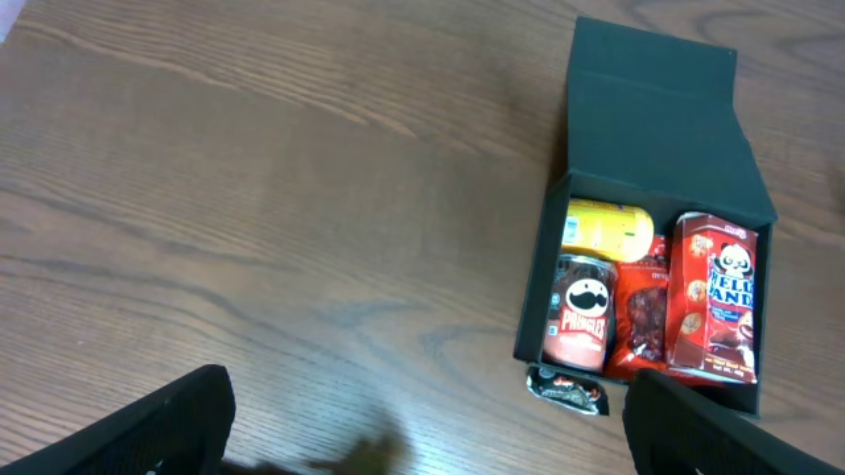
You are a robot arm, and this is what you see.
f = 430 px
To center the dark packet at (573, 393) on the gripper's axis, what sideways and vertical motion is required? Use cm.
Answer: 14.9 centimeters to the right, 25.5 centimeters down
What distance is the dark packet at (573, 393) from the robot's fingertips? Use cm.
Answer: 38.3 centimeters
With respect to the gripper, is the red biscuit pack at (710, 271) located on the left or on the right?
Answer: right
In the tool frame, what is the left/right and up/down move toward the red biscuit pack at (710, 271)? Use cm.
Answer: 25.5 centimeters to the right, 12.1 centimeters down
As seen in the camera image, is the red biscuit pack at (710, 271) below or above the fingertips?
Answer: above
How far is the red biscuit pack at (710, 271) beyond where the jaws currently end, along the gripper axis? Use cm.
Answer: 25.7 centimeters
